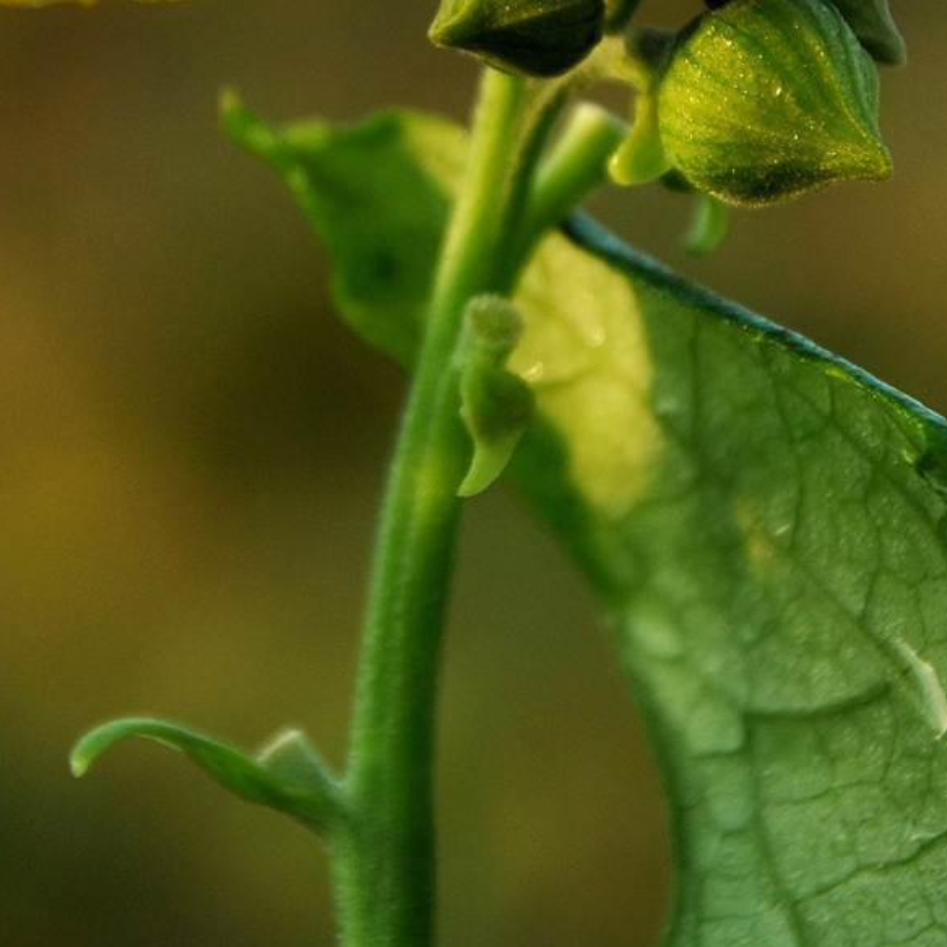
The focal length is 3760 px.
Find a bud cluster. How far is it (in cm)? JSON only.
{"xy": [726, 60], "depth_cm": 17.2}
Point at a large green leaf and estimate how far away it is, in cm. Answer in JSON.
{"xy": [860, 749], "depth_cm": 18.9}
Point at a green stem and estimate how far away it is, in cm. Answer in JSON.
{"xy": [413, 670], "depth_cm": 18.1}
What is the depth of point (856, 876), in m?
0.188
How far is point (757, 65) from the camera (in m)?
0.171
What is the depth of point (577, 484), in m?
0.205
